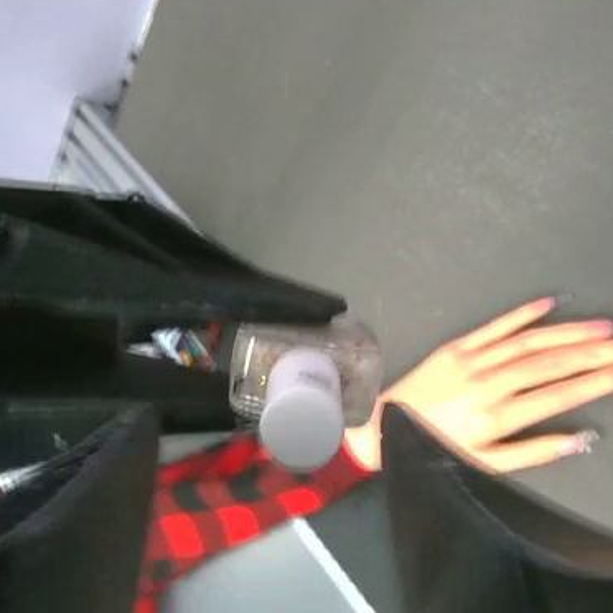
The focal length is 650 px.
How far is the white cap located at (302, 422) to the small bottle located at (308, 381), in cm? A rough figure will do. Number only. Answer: 1
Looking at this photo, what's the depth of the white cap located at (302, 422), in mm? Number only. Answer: 119
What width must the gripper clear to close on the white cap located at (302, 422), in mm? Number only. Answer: 14
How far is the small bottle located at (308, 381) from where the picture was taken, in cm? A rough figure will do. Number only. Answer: 12
